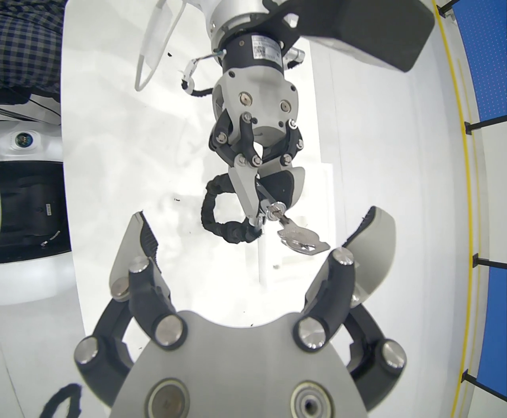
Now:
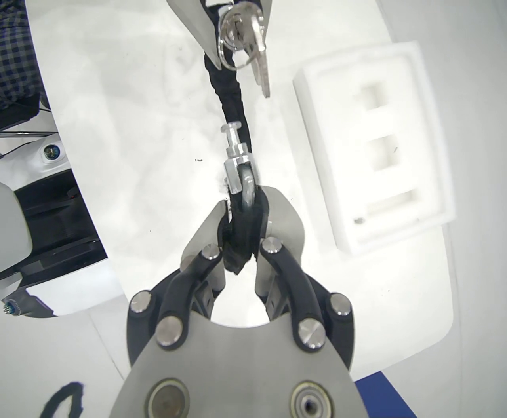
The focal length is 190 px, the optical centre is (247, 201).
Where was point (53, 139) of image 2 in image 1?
[30, 128]
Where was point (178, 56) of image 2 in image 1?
[183, 124]
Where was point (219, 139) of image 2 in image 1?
[196, 189]
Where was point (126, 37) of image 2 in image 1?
[147, 95]
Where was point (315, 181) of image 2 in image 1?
hidden
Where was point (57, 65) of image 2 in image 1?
[80, 92]
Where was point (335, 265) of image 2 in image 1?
[255, 295]
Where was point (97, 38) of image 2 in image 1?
[123, 86]
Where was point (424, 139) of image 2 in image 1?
[324, 223]
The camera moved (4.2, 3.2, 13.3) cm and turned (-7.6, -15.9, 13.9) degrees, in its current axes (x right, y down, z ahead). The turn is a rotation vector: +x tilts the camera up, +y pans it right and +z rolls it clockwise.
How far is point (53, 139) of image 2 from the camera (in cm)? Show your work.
In image 1: (30, 128)
Lens distortion: too large to triangulate
Depth by eye ≈ 52.8 cm
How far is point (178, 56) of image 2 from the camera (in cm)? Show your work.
In image 1: (183, 124)
Lens distortion: too large to triangulate
Depth by eye ≈ 29.8 cm
